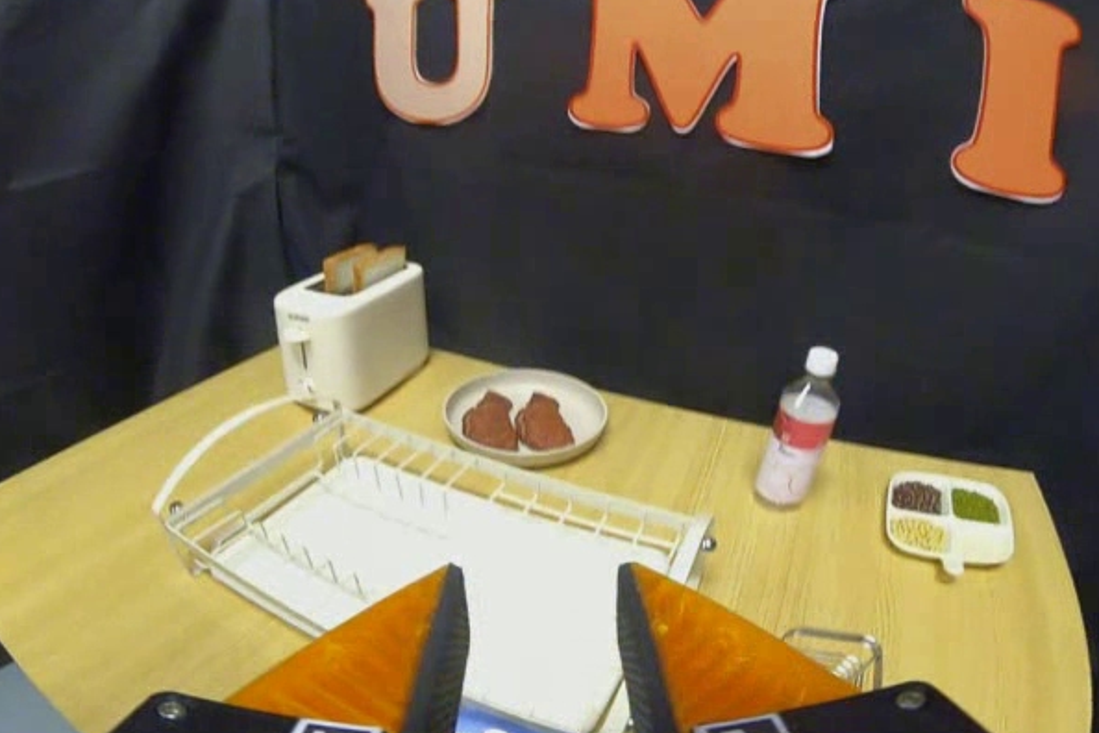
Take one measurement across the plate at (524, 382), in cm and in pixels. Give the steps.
Real size ≈ 19.3 cm
Opposite edges: (444, 418), (607, 418)
Apparent size = 607 - 444 = 163 px
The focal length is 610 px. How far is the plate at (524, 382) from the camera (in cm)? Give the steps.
Distance from the camera = focal length · real size / apparent size = 610 · 19.3 / 163 = 72.2 cm
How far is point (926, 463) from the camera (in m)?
0.62
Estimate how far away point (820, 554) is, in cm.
49.3
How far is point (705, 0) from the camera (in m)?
0.62
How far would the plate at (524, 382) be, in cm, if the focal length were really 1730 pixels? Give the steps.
Distance from the camera = focal length · real size / apparent size = 1730 · 19.3 / 163 = 204.8 cm
